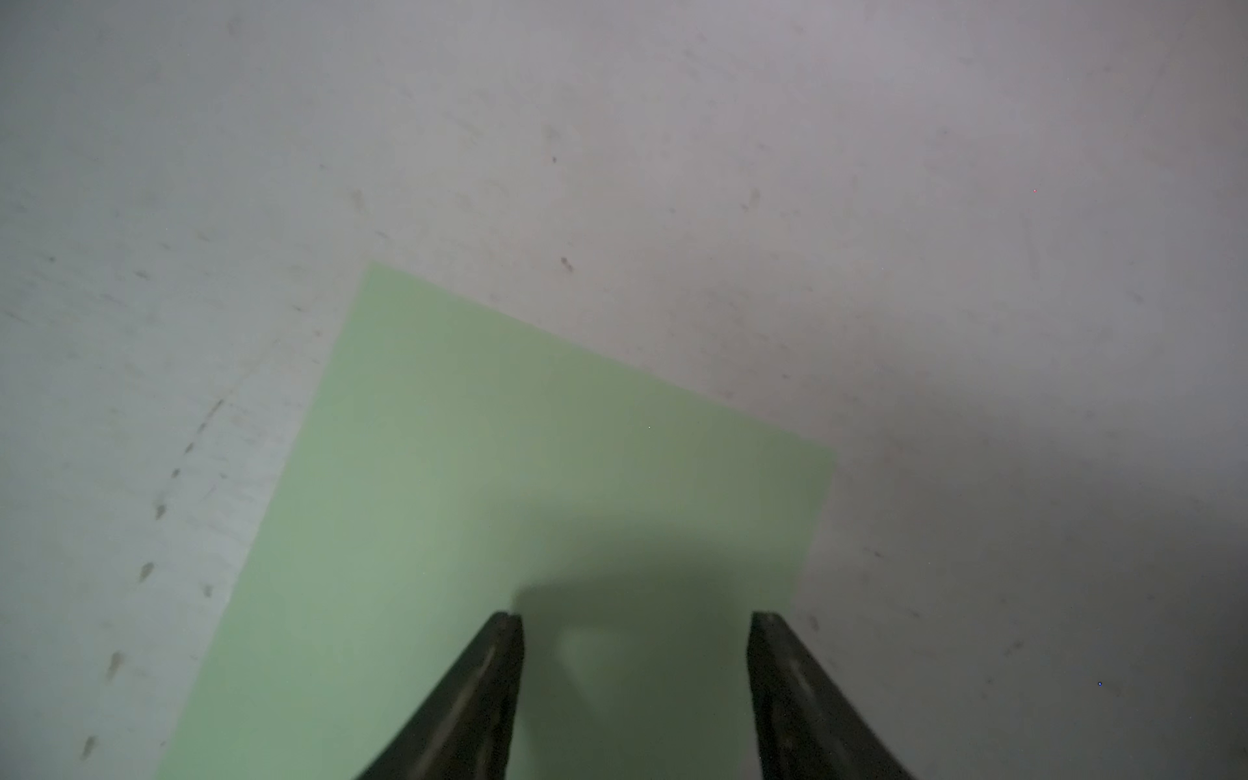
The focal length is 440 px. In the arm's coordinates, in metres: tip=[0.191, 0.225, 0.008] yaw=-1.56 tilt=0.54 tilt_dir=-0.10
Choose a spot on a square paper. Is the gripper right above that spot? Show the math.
Square paper: pixel (540, 473)
Going straight down, the gripper lands at: (628, 625)
Error right in the image ≈ -0.021 m
Error up in the image ≈ 0.032 m
Image right, in the arm's axes = (cos(yaw), sin(yaw)) = (cos(-1.56), sin(-1.56)) = (0.011, -1.000)
Image up, in the arm's axes = (-sin(yaw), cos(yaw)) = (1.000, 0.011)
Move = error right × image right + error up × image up = -0.021 × (0.011, -1.000) + 0.032 × (1.000, 0.011) = (0.032, 0.021) m
New position = tip + move = (0.191, 0.225) + (0.032, 0.021) = (0.223, 0.246) m
Length of the move = √(0.032² + 0.021²) = 0.038 m
Lined up (within 0.02 m)? 0.038 ≥ 0.02, so no
